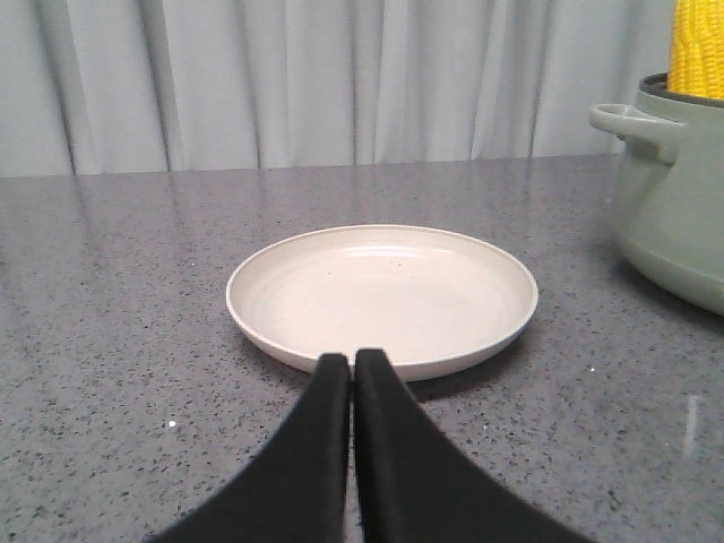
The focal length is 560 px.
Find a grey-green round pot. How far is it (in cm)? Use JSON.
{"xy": [670, 186], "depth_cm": 34.3}
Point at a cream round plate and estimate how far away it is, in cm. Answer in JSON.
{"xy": [441, 299], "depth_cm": 38.1}
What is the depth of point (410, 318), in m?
0.358
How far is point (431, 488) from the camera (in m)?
0.069
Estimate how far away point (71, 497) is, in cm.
24.2
